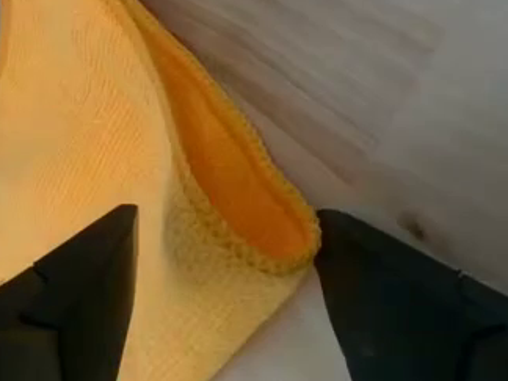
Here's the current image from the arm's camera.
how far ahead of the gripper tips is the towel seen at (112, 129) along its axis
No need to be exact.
48 mm.

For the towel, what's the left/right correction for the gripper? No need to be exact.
Left: 33 mm.

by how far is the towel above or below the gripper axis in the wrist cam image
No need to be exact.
Up: 7 mm.

